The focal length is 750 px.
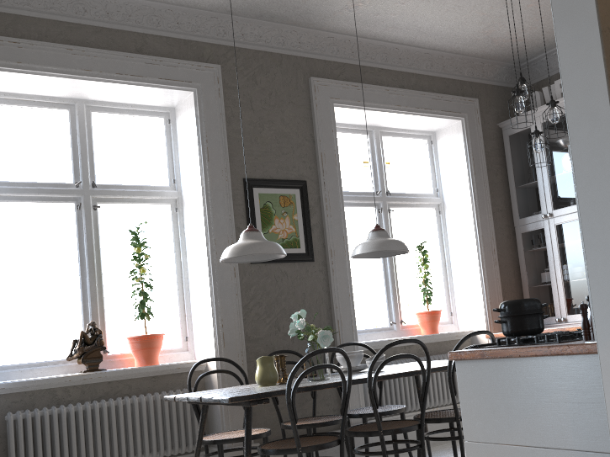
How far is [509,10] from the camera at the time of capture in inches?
223

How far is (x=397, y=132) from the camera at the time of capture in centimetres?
671

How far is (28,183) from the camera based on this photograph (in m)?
5.06

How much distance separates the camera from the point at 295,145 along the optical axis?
5.68 meters

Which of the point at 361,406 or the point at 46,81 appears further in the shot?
the point at 361,406

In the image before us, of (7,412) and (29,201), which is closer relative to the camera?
(7,412)

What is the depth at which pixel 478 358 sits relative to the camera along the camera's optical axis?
2.81 meters

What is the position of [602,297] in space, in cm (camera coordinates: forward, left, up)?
(227, -93, -22)

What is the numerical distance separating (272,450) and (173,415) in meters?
1.48

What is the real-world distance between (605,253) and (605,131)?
0.38m

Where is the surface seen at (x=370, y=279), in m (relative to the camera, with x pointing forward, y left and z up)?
(10.64, -0.94, -0.74)

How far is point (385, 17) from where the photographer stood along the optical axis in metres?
5.63

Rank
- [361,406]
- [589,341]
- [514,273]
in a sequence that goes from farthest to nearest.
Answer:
1. [514,273]
2. [361,406]
3. [589,341]

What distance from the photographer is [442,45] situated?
6.28m

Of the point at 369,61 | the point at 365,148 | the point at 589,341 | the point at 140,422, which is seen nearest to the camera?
the point at 589,341

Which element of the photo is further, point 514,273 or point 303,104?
point 514,273

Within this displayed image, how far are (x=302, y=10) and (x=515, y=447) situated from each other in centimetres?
372

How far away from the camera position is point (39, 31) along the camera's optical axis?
488cm

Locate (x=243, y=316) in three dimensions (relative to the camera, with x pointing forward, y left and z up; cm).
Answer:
(521, 42, -61)

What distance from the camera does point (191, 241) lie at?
5397 mm

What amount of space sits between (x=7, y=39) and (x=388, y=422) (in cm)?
325

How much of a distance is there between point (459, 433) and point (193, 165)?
2604 millimetres

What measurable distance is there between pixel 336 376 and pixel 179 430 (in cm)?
124
